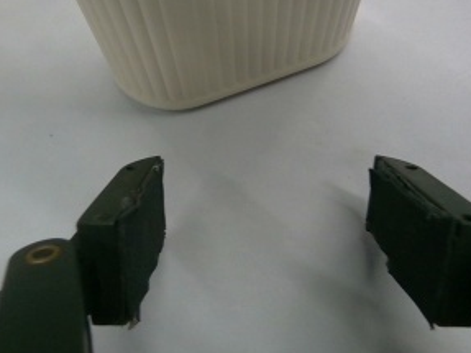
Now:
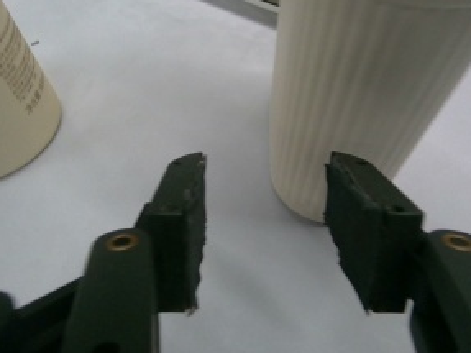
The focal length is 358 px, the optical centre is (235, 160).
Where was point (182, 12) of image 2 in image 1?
out of view
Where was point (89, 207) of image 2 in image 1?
out of view
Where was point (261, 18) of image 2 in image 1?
out of view
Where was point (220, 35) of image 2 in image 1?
out of view
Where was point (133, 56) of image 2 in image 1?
out of view
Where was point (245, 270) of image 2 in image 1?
[171, 150]
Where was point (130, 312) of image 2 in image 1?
on the gripper
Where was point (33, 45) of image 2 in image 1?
out of view
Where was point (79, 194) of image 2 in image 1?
out of view
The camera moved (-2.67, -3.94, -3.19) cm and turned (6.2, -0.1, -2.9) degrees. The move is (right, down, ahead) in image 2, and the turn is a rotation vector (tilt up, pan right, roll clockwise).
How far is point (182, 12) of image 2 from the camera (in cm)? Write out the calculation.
Match in image 1: out of view, so can't triangulate
Estimated depth ~ 26.2 cm
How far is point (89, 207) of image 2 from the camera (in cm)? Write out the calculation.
Match in image 1: out of view, so can't triangulate
Estimated depth ~ 17.5 cm
